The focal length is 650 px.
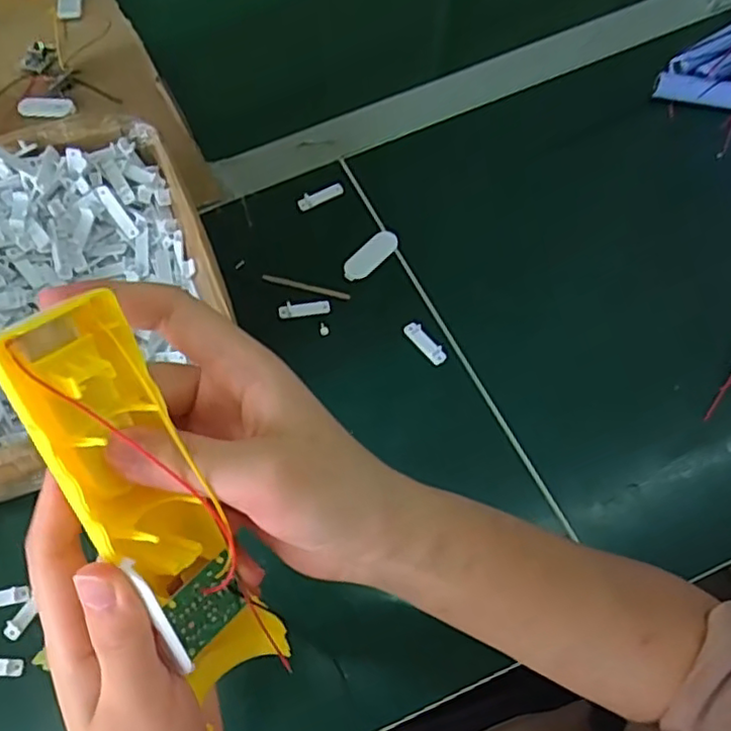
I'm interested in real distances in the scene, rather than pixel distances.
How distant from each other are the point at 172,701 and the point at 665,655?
0.740 feet

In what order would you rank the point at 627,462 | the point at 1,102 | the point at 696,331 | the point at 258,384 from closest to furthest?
the point at 258,384, the point at 627,462, the point at 696,331, the point at 1,102

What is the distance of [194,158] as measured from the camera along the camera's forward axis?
21.47 inches

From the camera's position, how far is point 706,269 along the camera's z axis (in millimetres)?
524

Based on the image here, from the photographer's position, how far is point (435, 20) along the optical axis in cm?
111.4

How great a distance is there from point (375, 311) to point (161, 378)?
0.271 metres

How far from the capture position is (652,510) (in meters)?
0.424

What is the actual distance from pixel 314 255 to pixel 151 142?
0.452 ft

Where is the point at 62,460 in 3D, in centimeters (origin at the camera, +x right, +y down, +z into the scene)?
(-9.4, 3.1, 19.0)

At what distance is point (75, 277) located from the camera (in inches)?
17.31

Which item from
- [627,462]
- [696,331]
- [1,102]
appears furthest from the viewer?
[1,102]

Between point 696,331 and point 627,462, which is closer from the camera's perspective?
point 627,462

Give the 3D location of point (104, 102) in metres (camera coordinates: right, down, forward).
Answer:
(-0.229, -0.218, 0.582)

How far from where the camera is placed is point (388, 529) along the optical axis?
22.2 cm

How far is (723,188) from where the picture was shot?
558mm

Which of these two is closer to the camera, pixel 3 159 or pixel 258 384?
pixel 258 384

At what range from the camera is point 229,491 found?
20.0 centimetres

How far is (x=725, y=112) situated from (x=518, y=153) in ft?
0.526

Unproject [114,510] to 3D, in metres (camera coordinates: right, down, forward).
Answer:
(-0.083, 0.049, 0.201)

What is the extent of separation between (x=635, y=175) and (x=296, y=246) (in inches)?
11.72

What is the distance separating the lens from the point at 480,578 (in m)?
0.258
